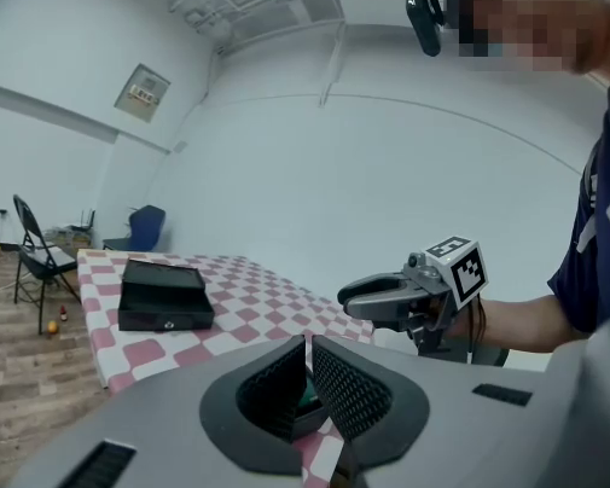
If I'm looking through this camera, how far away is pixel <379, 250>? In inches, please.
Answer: 37.9
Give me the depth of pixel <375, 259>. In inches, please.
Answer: 38.3
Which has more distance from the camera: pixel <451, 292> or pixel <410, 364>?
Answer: pixel <451, 292>
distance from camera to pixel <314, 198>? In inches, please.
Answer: 44.6
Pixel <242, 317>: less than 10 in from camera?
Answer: no
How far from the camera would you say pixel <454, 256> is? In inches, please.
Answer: 7.1
